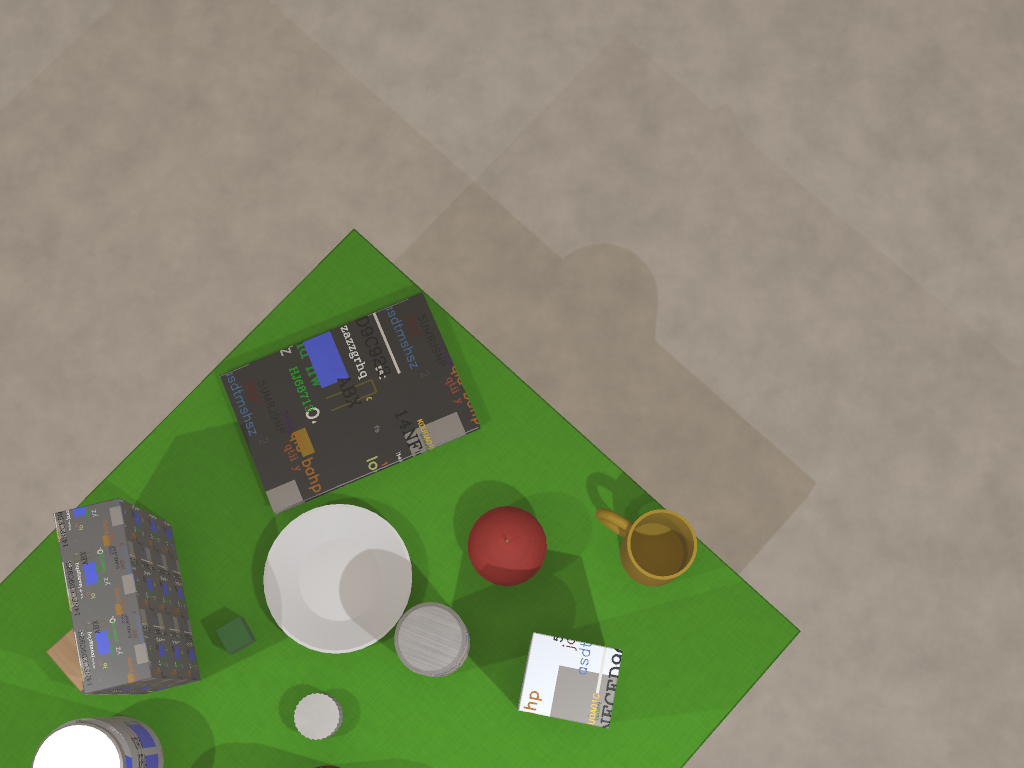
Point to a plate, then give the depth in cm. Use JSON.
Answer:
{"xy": [337, 578], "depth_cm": 141.9}

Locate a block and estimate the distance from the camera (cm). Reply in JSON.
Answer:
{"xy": [235, 635], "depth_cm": 138.4}

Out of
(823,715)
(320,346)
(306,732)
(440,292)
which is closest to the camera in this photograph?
(306,732)

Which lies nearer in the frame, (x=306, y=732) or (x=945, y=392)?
(x=306, y=732)

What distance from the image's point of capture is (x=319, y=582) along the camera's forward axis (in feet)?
4.652

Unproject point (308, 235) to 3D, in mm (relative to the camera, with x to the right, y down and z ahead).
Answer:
(-308, -225, 2144)

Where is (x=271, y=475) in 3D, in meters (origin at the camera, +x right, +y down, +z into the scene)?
(-0.243, 0.092, 1.430)

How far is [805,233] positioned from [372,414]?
951 millimetres

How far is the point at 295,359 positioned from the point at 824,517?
3.043ft

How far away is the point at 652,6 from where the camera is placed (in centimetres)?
222.6

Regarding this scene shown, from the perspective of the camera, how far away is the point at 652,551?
142.5 cm

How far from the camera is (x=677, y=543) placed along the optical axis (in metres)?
1.426

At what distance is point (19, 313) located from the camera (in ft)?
6.947

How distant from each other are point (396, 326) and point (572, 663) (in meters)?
0.423

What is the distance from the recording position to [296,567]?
55.86 inches

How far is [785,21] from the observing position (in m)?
2.220

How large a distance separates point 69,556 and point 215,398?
0.915 feet

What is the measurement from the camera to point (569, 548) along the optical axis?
1429 mm

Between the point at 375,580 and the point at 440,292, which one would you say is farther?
the point at 440,292
